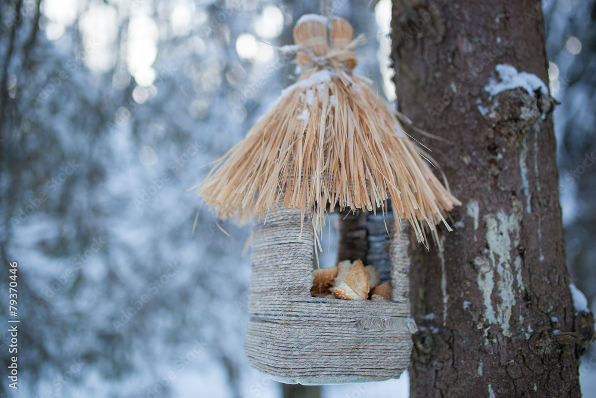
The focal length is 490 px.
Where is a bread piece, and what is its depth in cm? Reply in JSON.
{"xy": [357, 279], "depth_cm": 47.3}
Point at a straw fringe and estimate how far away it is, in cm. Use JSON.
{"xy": [327, 148], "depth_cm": 46.0}
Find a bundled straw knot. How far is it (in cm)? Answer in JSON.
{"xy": [320, 43], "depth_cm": 51.6}
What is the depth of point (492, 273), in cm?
46.5
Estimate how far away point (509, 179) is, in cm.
47.9
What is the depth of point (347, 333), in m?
0.442
